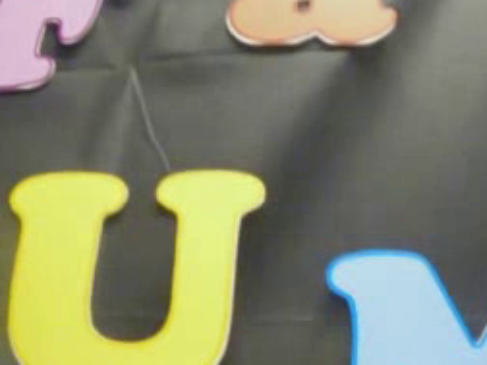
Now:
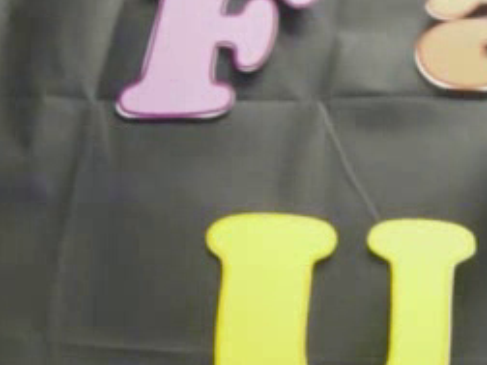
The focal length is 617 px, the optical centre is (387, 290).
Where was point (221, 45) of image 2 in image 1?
[49, 21]
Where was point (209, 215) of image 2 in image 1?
[17, 177]
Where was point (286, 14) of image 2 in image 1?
out of view
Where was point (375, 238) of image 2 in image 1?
[164, 190]
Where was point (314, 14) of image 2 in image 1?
out of view
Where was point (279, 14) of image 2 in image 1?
out of view
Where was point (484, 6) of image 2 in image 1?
out of view
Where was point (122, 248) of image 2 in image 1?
out of view
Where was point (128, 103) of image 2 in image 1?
out of view
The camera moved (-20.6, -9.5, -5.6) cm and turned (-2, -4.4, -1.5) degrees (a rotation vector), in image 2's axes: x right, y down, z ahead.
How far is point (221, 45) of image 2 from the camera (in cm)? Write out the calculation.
Same point in image 1: (49, 21)
Lens distortion: too large to triangulate
Depth by eye: about 89.9 cm
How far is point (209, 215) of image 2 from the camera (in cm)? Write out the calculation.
Same point in image 1: (17, 177)
Lens distortion: too large to triangulate
Depth by eye: about 82.3 cm
